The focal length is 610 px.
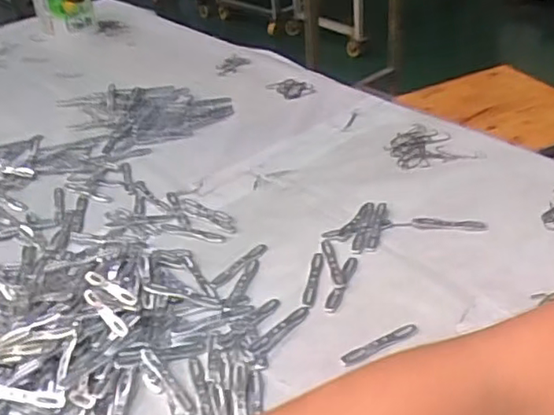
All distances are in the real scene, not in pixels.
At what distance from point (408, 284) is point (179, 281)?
20.2 centimetres

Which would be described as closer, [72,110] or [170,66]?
[72,110]

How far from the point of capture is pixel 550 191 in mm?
615

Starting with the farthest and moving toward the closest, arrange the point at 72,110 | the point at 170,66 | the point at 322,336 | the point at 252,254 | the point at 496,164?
the point at 170,66, the point at 72,110, the point at 496,164, the point at 252,254, the point at 322,336

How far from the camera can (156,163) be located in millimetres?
722

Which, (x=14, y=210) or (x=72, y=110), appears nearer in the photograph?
(x=14, y=210)

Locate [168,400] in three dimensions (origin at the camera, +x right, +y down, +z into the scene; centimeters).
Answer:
(-7.8, 13.9, 44.6)

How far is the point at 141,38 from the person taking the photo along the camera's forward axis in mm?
1046

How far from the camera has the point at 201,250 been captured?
0.586 metres

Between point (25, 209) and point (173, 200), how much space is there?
156mm

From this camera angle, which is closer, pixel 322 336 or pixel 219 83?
pixel 322 336

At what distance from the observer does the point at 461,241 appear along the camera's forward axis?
1.875ft

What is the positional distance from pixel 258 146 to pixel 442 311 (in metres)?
0.327

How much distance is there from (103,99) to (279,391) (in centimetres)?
55.2

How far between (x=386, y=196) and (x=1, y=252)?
38.2cm

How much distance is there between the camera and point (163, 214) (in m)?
0.637

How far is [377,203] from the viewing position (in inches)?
24.31

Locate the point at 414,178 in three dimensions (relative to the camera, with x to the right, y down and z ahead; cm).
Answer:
(14.9, -3.1, 66.0)

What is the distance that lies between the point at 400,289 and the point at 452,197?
151 mm

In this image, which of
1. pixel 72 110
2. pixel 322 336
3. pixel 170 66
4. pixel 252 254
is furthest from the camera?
pixel 170 66

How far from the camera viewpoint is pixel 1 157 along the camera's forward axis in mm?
746

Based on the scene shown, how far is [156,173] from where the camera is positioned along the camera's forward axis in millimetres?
700

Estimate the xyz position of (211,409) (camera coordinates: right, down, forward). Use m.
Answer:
(-0.046, 0.142, 0.435)
